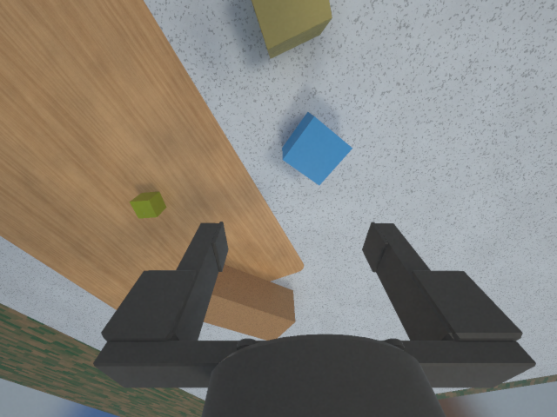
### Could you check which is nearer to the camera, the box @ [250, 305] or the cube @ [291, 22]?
The closer one is the cube.

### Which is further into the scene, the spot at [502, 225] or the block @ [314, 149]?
The spot at [502, 225] is the farther one.

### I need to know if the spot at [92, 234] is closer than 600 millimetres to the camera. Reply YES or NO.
YES

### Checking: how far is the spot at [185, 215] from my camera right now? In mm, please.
The spot at [185, 215] sits about 298 millimetres away.

